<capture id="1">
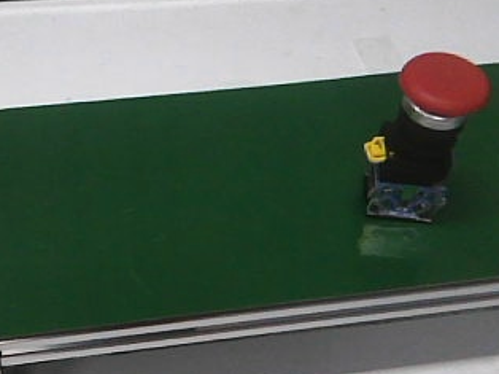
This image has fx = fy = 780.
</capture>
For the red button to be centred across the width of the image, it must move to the left.
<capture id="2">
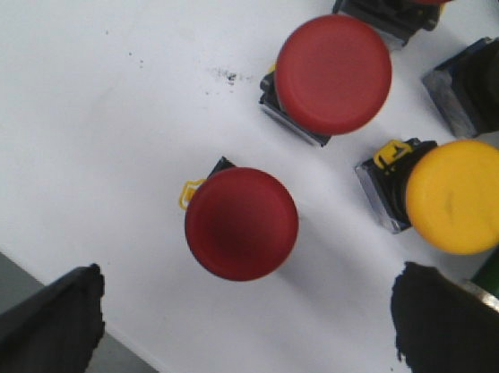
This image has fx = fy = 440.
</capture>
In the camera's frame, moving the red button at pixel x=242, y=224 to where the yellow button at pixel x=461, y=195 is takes 7.3cm right, 1.0cm up and 0.1cm forward.
